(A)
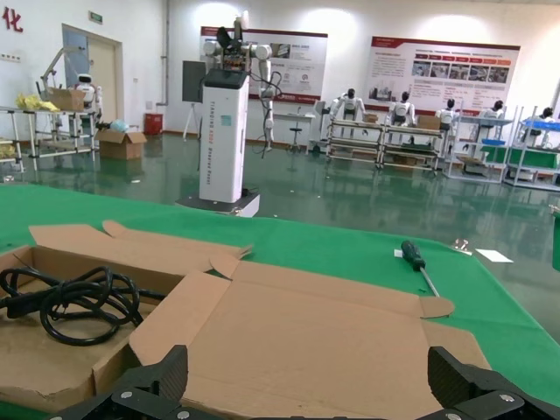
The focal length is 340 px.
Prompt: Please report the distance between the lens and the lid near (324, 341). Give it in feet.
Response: The depth of the lid near (324, 341) is 1.1 feet.

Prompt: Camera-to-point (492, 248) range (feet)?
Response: Measured from the camera, point (492, 248) is 10.1 feet away.

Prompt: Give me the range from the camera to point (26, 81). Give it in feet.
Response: Relative to the camera, point (26, 81) sits at a depth of 16.0 feet.

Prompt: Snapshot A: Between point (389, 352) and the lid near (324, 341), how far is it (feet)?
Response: In the real scene, the lid near (324, 341) and point (389, 352) are separated by 0.2 feet, point to point.

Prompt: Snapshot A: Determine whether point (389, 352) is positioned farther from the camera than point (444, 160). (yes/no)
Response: no

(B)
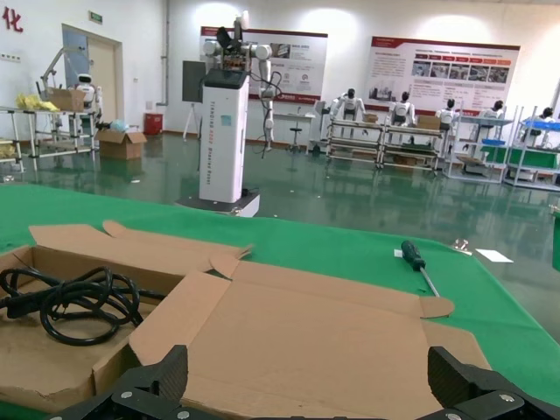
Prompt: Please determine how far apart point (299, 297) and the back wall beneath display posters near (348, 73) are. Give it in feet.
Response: In the real scene, point (299, 297) and the back wall beneath display posters near (348, 73) are separated by 21.9 feet, point to point.

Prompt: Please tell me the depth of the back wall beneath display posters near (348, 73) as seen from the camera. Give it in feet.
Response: From where the picture was taken, the back wall beneath display posters near (348, 73) is about 21.0 feet away.

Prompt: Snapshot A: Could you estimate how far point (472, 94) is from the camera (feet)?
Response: Relative to the camera, point (472, 94) sits at a depth of 20.0 feet.

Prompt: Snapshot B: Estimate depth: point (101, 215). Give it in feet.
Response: Point (101, 215) has a depth from the camera of 2.4 feet.

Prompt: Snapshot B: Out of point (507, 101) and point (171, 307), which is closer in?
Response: In the depth comparison of point (507, 101) and point (171, 307), the closer one is point (171, 307).

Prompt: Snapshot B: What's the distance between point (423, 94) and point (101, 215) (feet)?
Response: The Euclidean distance from point (423, 94) to point (101, 215) measures 21.7 feet.

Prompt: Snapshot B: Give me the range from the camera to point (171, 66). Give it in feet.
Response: In camera coordinates, point (171, 66) has a depth of 22.6 feet.

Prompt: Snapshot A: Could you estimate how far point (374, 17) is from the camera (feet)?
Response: Looking through the camera, point (374, 17) is about 20.1 feet away.

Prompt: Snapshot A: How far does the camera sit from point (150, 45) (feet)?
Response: Point (150, 45) sits 22.0 feet from the camera.

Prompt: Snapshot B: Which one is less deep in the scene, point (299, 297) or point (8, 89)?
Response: In the comparison between point (299, 297) and point (8, 89), the closer to the camera is point (299, 297).

